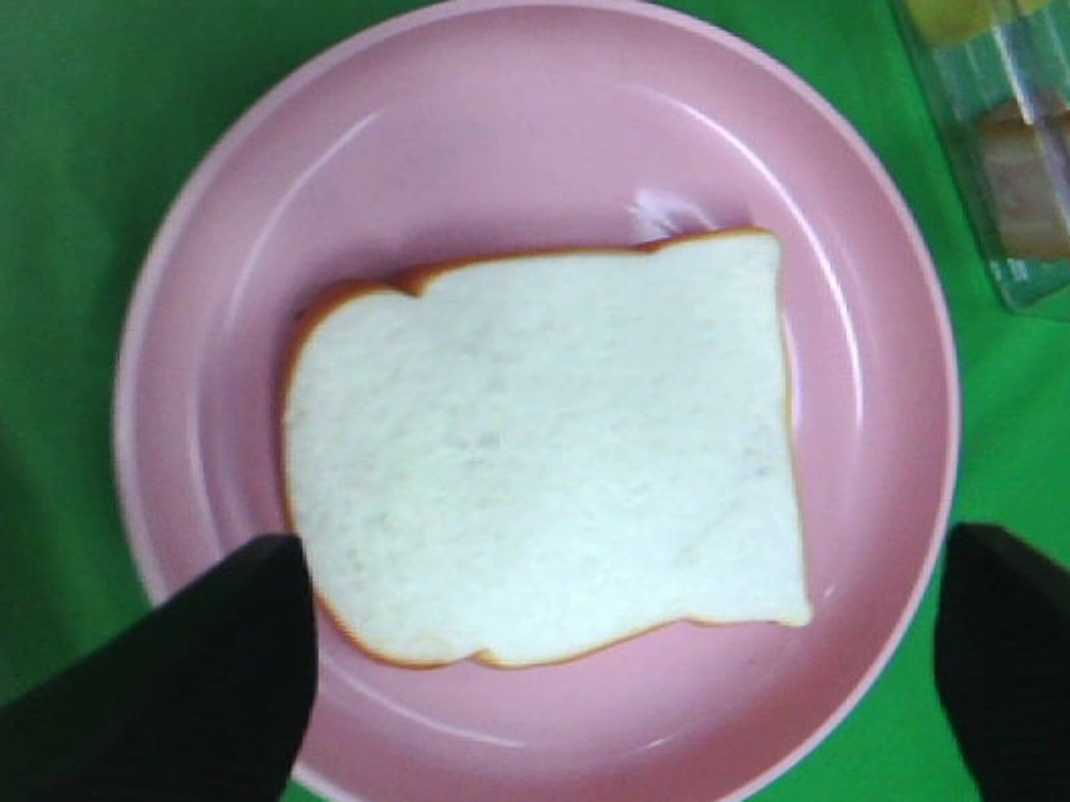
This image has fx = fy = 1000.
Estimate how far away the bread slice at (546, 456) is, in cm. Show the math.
Real size ≈ 12.5 cm
Endpoints: (287, 486), (788, 430)
Size in the image = √((788 - 287)² + (486 - 430)²) = 504 px
Distance = focal length × real size / size in the image = 1000 × 12.5 / 504 = 24.8 cm
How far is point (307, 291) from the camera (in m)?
0.238
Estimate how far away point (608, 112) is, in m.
0.259
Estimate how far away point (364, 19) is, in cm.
24.9
